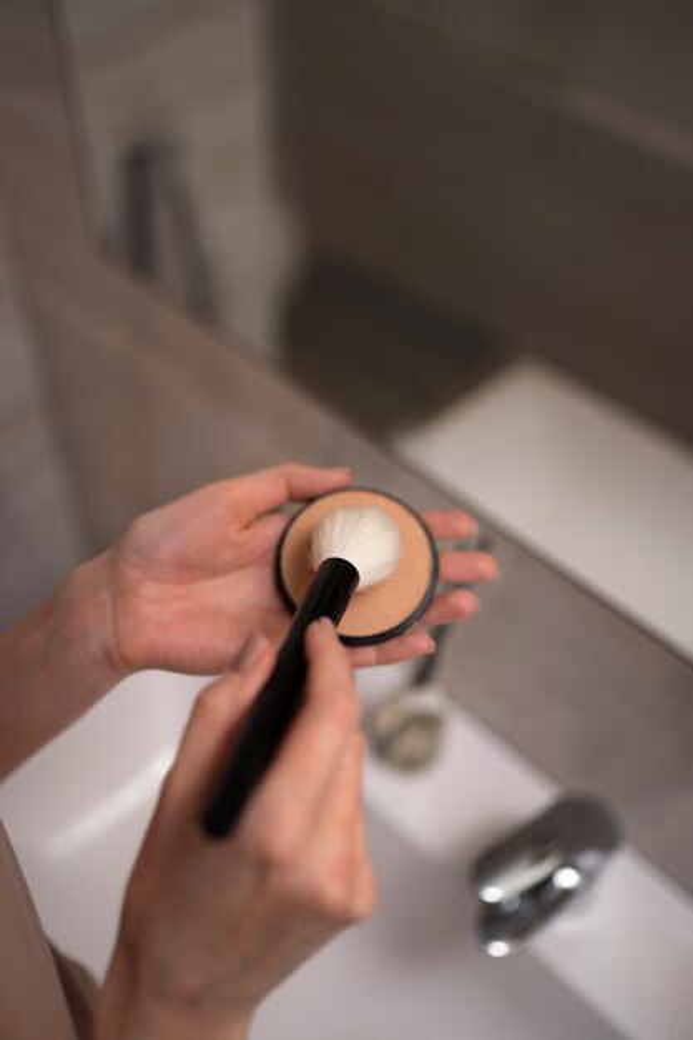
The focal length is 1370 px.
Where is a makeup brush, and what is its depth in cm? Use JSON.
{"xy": [329, 595], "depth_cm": 52.1}
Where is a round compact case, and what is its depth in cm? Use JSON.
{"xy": [379, 598], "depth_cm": 58.9}
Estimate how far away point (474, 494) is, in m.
0.74
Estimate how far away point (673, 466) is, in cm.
73.3
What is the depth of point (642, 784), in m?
0.72
